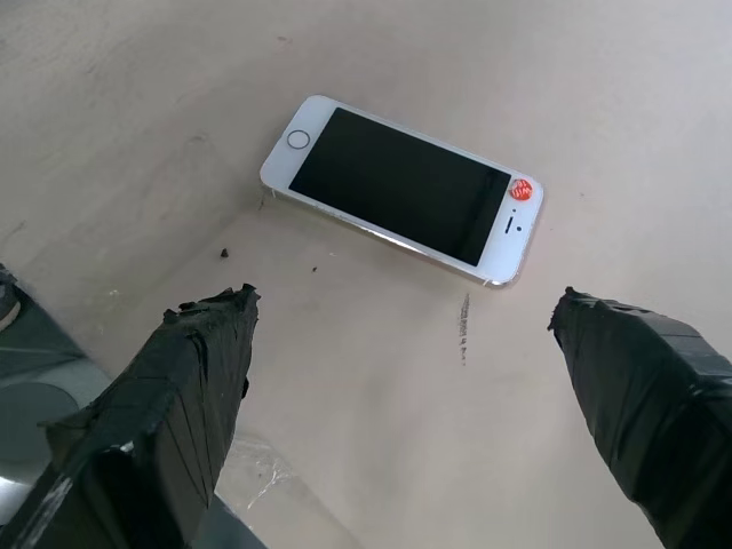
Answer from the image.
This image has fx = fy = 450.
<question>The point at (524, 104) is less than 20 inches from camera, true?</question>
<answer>Yes.</answer>
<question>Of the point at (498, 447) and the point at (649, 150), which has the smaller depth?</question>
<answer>The point at (498, 447).</answer>
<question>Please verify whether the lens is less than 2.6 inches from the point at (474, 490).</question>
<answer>No.</answer>
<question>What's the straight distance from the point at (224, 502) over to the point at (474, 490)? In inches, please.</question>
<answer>Around 3.4 inches.</answer>
